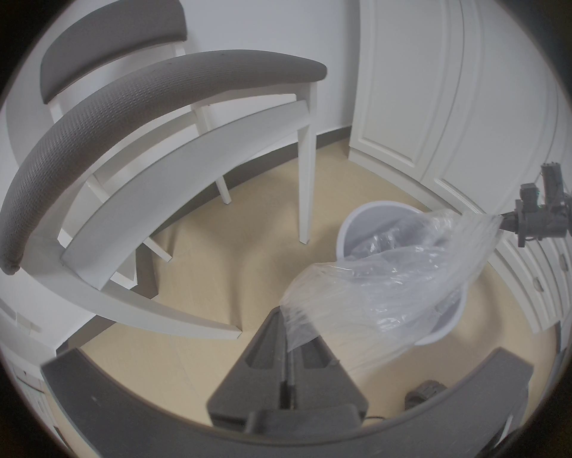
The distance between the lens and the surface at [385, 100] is 439 millimeters.
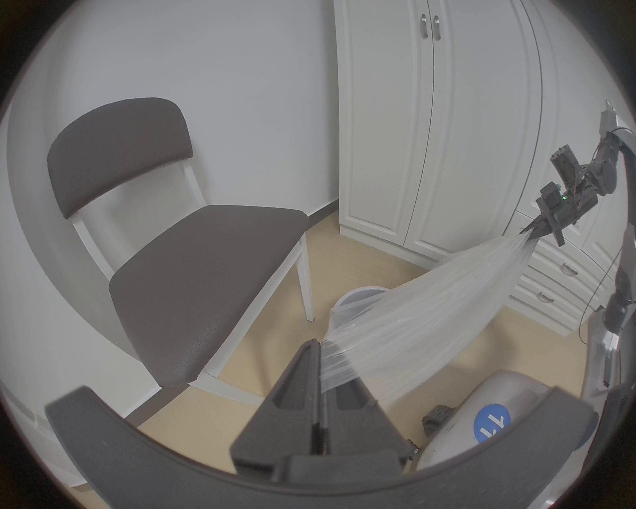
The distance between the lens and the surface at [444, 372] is 429 millimeters.
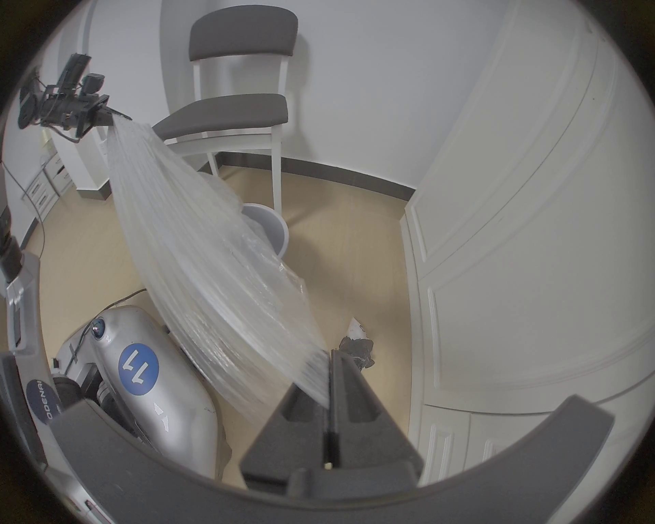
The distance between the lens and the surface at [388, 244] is 777 millimeters.
